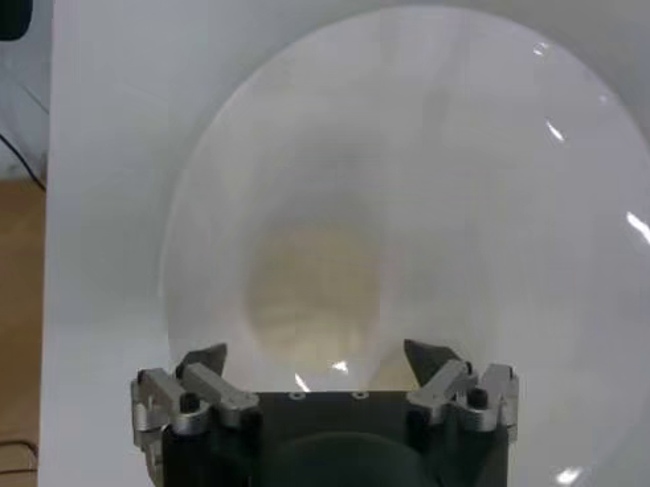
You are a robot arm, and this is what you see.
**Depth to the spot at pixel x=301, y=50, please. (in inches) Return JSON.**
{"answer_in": 9.3}

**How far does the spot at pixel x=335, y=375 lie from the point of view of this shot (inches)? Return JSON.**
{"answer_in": 10.7}

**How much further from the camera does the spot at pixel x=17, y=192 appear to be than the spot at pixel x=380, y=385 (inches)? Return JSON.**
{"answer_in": 25.2}

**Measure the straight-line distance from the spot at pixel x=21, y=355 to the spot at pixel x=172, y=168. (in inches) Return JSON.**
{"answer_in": 37.9}

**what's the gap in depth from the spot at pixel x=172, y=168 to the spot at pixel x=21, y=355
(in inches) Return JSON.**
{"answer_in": 27.1}

